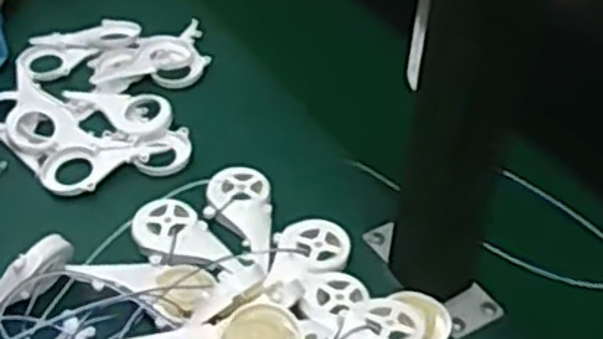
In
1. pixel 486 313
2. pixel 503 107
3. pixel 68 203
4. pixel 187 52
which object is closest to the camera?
pixel 503 107

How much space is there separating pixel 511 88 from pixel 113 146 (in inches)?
12.49

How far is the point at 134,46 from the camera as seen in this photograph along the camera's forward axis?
74.1cm

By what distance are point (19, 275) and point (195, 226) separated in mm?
122

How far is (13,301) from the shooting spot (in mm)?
521

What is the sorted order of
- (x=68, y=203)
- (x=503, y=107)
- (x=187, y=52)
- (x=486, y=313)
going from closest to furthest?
1. (x=503, y=107)
2. (x=486, y=313)
3. (x=68, y=203)
4. (x=187, y=52)

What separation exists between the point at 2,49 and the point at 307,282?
0.356 m

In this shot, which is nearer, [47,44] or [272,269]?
[272,269]

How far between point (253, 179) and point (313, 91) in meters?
0.137

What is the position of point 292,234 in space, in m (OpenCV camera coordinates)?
(-0.006, 0.043, 0.575)

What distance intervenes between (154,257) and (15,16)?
0.339 m

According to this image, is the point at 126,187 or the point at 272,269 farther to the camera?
the point at 126,187

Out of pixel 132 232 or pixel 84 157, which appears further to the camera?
pixel 84 157

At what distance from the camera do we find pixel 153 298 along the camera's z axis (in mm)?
499

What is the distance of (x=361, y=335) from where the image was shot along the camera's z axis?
19.16 inches

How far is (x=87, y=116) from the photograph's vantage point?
2.220ft

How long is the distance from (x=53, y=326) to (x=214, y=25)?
1.209 feet

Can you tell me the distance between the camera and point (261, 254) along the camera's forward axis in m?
0.566

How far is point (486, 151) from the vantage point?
18.67 inches

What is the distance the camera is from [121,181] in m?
0.626

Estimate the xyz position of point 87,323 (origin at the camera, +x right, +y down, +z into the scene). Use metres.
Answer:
(-0.129, 0.092, 0.513)

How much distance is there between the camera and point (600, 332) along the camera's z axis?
2.697 ft

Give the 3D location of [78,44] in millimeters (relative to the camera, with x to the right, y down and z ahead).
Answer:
(-195, -109, 750)
